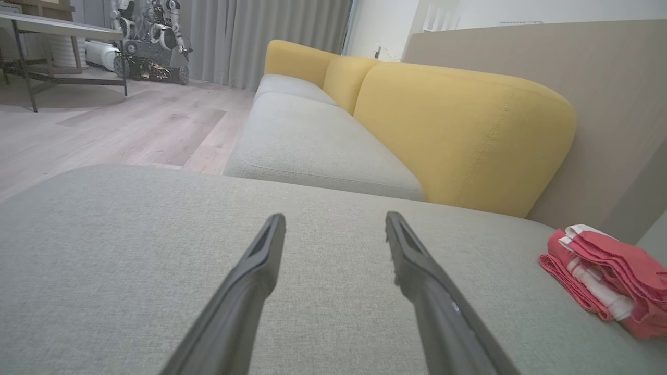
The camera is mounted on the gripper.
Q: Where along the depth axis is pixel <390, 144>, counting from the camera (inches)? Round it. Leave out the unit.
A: 43
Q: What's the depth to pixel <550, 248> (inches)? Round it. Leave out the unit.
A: 17
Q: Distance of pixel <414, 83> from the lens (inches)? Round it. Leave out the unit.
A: 39
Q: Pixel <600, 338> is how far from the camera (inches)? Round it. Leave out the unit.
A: 12
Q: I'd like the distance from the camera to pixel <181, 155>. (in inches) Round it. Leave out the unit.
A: 50
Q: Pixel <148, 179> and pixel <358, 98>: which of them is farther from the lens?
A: pixel <358, 98>
